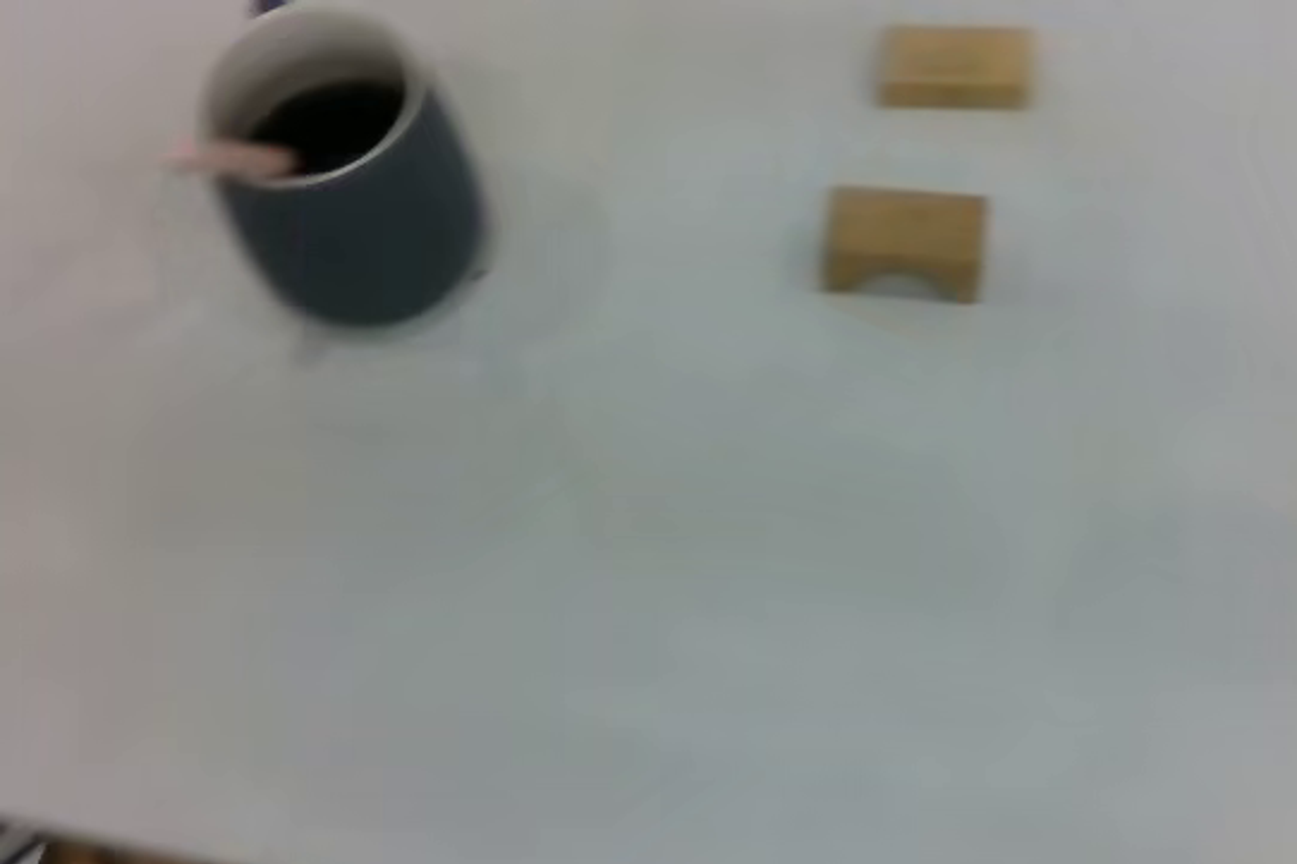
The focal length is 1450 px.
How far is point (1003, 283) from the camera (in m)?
0.53
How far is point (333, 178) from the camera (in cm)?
48.7
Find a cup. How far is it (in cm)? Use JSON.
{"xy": [364, 238], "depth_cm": 51.2}
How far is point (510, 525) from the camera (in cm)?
50.2
